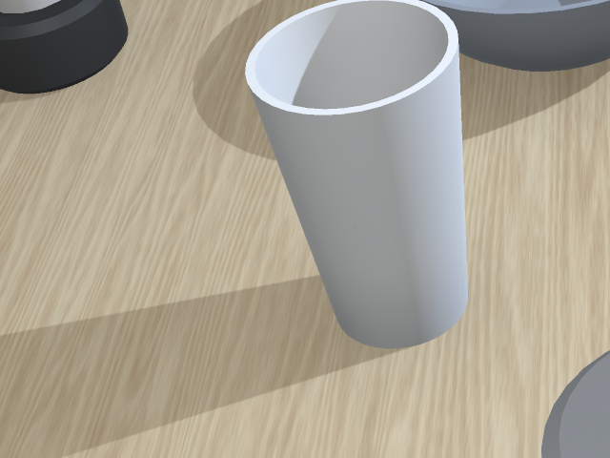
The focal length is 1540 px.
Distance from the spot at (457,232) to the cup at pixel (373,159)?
They're about 5.3 centimeters apart.
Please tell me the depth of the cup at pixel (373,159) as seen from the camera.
About 45.2 centimeters from the camera.
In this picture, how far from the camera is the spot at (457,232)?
I'd say 49.1 centimeters.
